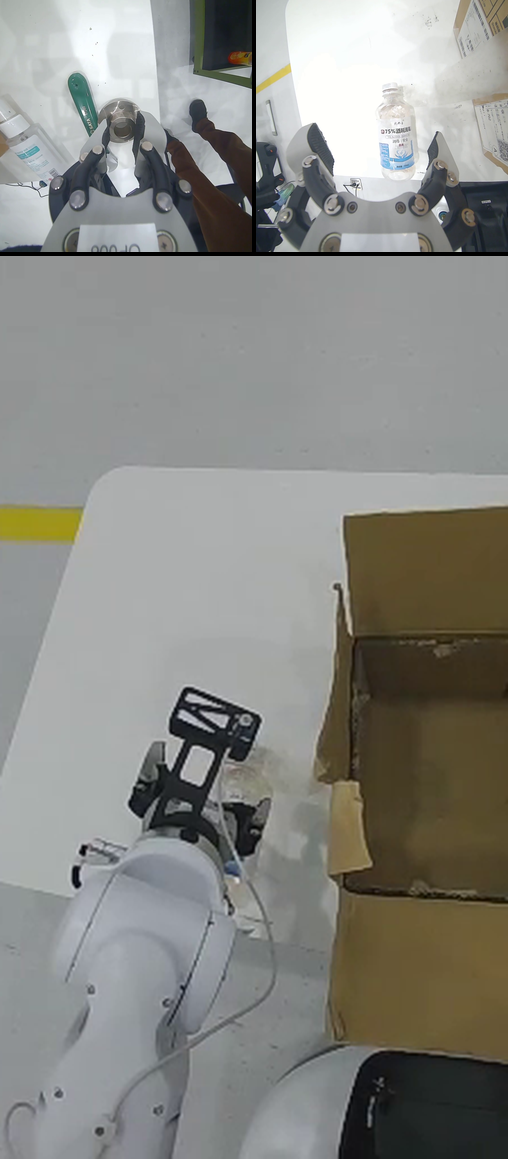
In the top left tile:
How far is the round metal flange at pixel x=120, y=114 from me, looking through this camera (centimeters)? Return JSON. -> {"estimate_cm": 12.3}
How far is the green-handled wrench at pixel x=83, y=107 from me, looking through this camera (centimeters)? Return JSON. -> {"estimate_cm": 13.3}
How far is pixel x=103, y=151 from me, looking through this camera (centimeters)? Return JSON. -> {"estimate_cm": 8.8}
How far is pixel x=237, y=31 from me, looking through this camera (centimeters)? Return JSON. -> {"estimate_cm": 47.7}
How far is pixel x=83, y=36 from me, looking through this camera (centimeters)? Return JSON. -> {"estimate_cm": 10.3}
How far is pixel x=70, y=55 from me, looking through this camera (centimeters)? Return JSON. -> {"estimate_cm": 11.1}
